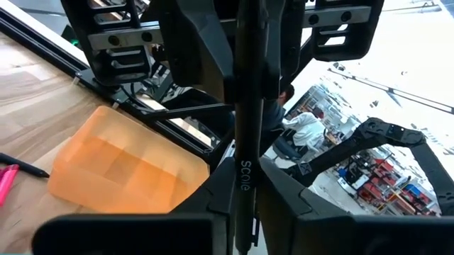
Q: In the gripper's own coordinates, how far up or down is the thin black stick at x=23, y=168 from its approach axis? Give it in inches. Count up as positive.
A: -4.1
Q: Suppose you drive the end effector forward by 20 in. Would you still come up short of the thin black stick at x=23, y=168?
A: No
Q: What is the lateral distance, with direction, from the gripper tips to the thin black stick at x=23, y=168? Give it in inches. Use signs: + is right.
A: -11.7
